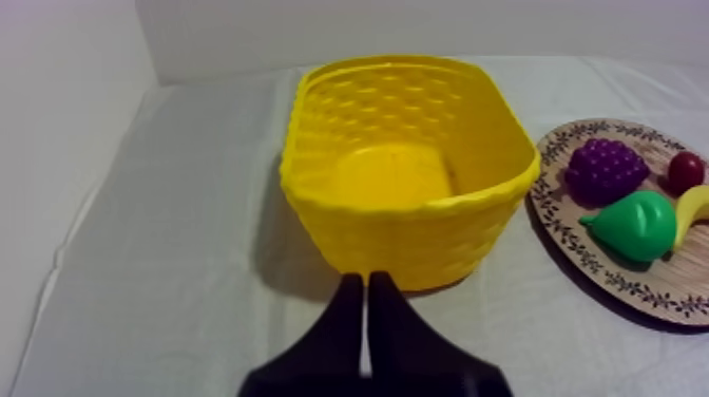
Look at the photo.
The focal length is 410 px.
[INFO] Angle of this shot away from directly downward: 47°
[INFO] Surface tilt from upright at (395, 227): 1°
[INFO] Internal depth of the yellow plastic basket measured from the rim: 4.4 inches
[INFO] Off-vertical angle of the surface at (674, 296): 81°
